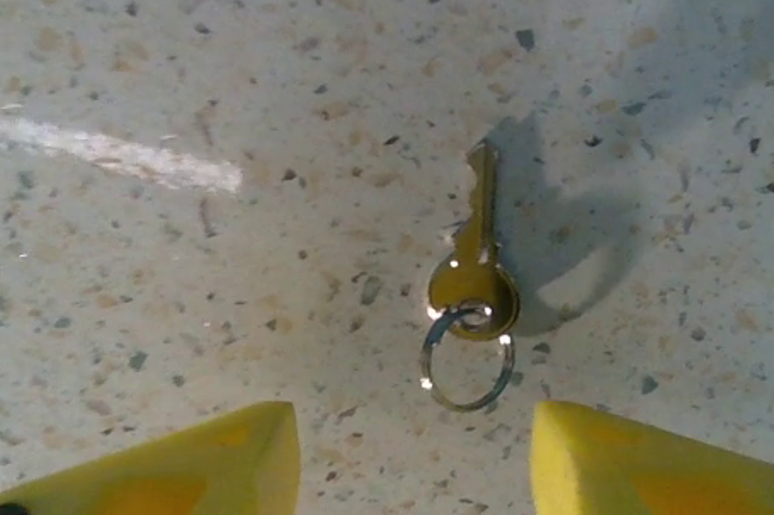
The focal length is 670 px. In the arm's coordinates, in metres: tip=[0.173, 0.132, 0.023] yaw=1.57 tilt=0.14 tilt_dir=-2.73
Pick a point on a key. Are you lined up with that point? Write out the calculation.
Key: at (472, 277)
Going straight down, the gripper lands at: (418, 372)
Error right in the picture ≈ 0.008 m
Error up in the picture ≈ 0.018 m
Picture right, in the arm's axes = (cos(yaw), sin(yaw)) = (cos(1.57), sin(1.57)) = (0.001, 1.000)
Picture up, in the arm's axes = (-sin(yaw), cos(yaw)) = (-1.000, 0.001)
Move = error right × picture right + error up × picture up = 0.008 × (0.001, 1.000) + 0.018 × (-1.000, 0.001) = (-0.018, 0.008) m
Goal = tip + move = (0.173, 0.132) + (-0.018, 0.008) = (0.155, 0.140) m
Length of the move = √((-0.018)² + 0.008²) = 0.01970 m
Lined up (within 0.02 m)? 0.01970 < 0.02, so yes
